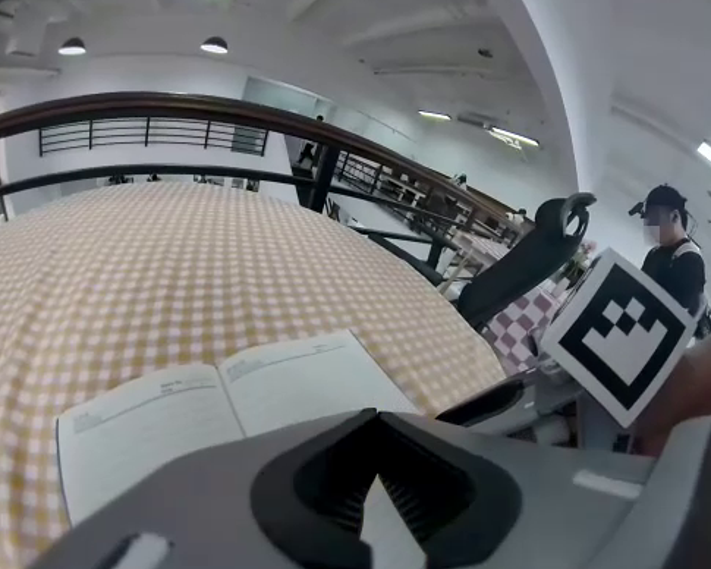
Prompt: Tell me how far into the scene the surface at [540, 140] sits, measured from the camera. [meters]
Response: 3.856 meters

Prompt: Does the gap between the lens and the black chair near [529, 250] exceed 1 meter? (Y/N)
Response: N

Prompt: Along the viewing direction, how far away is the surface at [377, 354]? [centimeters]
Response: 25.9 centimeters

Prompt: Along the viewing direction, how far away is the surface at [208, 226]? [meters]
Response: 0.362 meters

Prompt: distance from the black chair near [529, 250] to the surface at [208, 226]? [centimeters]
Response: 86.9 centimeters

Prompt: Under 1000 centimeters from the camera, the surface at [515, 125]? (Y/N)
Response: Y

